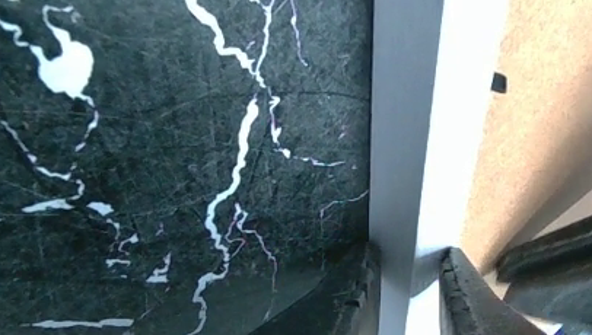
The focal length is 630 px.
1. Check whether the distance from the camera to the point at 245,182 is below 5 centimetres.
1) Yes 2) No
2
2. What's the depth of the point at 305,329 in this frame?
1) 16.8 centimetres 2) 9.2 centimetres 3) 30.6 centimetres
2
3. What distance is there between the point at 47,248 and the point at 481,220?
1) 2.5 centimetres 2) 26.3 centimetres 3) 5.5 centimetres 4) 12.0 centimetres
4
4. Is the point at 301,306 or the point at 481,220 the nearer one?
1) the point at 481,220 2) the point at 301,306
2
